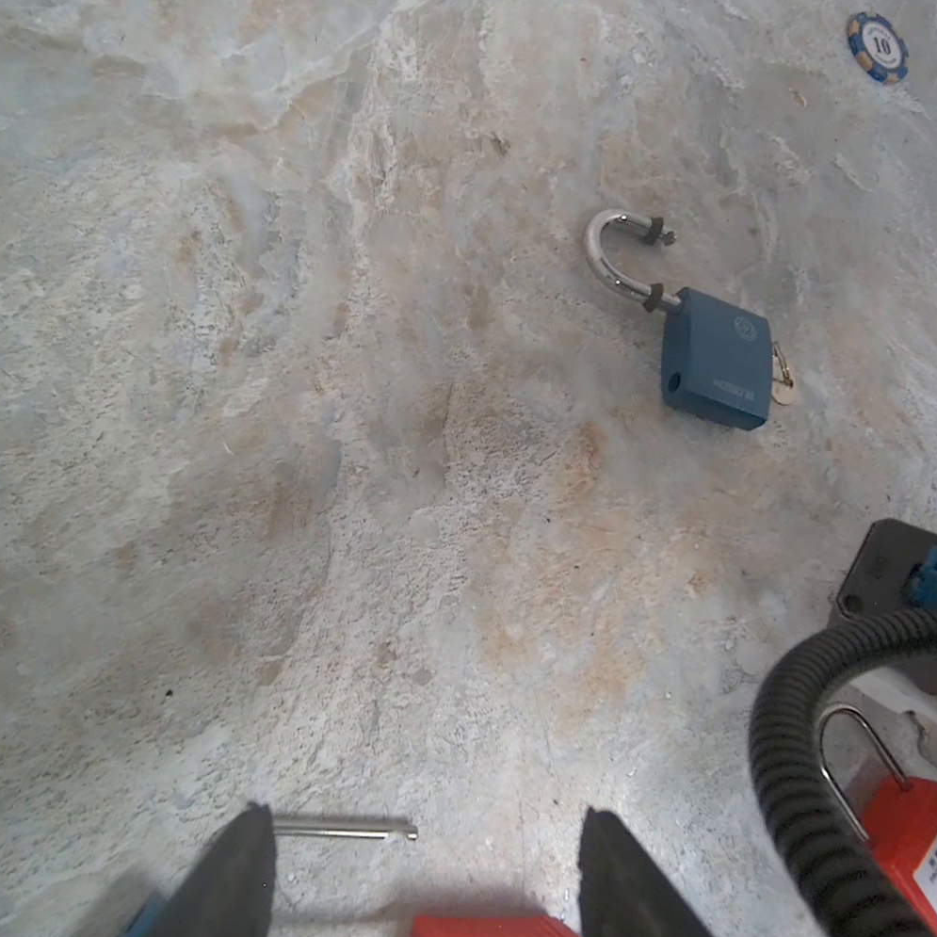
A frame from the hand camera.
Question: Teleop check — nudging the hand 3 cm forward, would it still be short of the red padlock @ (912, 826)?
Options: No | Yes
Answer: Yes

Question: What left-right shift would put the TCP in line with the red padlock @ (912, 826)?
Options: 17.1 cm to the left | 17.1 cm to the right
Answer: 17.1 cm to the right

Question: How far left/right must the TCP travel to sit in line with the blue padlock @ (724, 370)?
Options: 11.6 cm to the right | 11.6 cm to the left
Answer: 11.6 cm to the right

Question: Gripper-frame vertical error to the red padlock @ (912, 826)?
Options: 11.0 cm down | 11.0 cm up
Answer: 11.0 cm down

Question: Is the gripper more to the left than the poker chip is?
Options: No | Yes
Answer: Yes

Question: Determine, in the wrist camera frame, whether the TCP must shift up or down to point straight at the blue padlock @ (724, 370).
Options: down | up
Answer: up

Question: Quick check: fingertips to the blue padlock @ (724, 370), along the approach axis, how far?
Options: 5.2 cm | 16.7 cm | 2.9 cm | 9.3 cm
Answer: 16.7 cm

